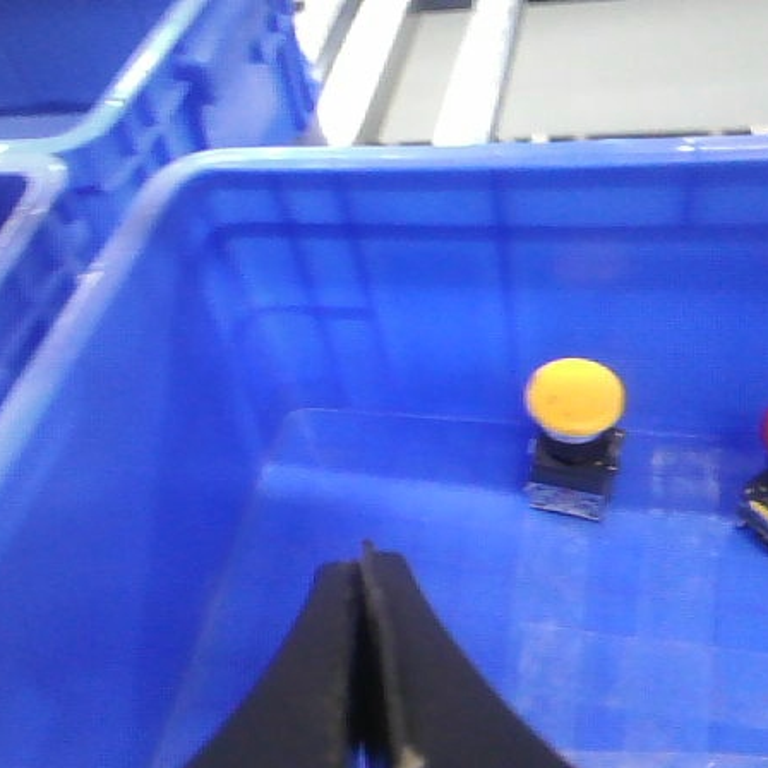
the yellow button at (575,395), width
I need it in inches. 1.4 inches.
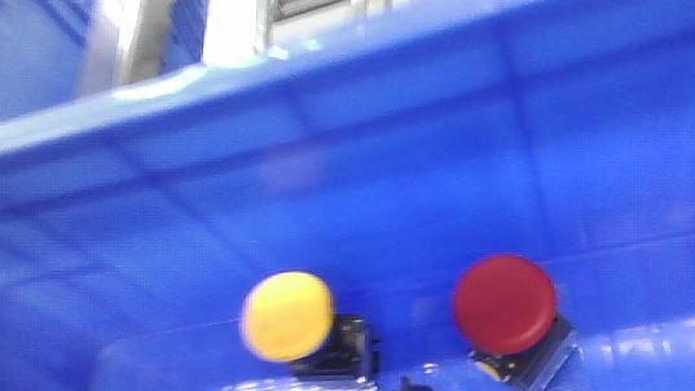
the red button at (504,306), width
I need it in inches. 1.4 inches.
